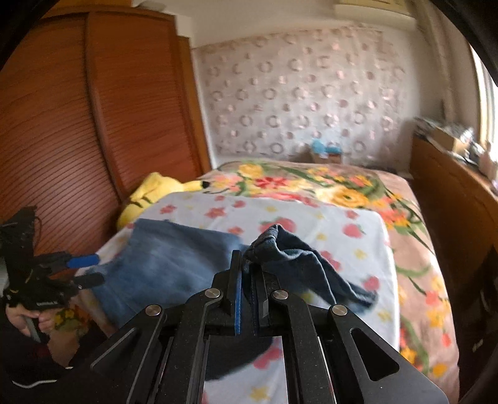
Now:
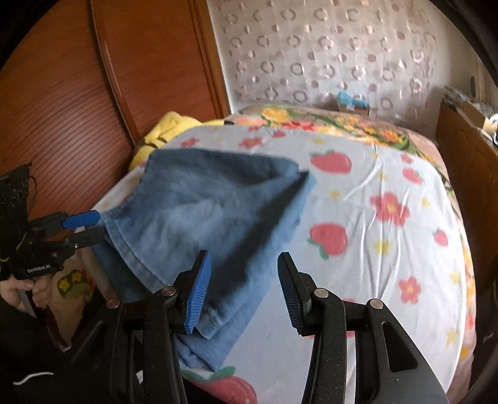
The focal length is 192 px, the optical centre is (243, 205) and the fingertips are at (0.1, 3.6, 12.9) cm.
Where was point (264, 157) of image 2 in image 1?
[218, 232]
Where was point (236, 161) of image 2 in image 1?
[197, 236]
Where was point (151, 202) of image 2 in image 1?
[137, 262]
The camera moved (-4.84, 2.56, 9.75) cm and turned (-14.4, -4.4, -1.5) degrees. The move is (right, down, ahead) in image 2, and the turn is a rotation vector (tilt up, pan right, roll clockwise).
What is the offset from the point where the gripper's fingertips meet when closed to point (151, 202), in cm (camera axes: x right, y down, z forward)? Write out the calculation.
Match in image 1: (137, 262)
Lens distortion: too large to triangulate
Estimated depth: about 25.6 cm
Right of the camera: about -13.3 cm
Down from the camera: about -0.5 cm
Offset = (right, down, depth) - fingertips = (-13.3, -0.5, 25.6) - (0.1, 3.6, 12.9) = (-13.4, -4.1, 12.7) cm
Between the fingers? no
